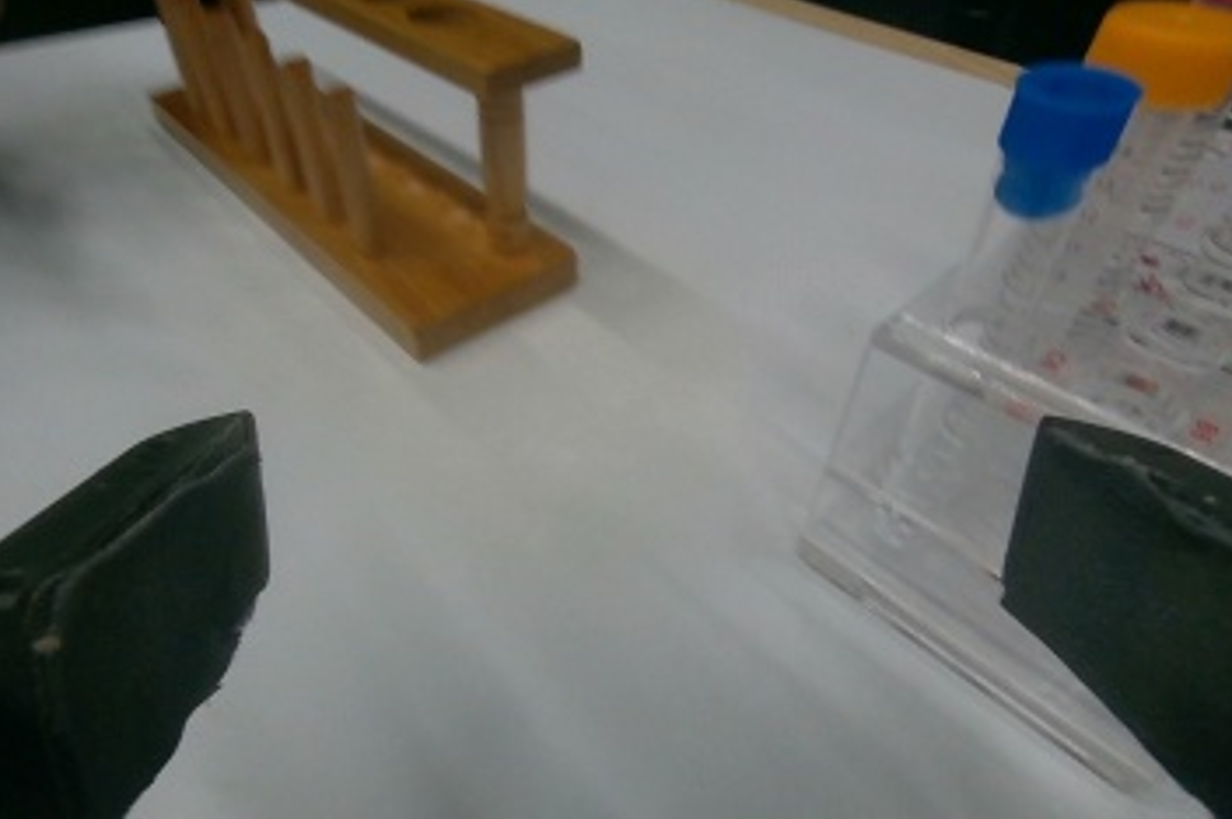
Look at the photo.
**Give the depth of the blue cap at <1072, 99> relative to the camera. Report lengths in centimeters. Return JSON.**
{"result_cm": 11.2}

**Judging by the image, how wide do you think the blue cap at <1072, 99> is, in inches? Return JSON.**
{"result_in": 0.6}

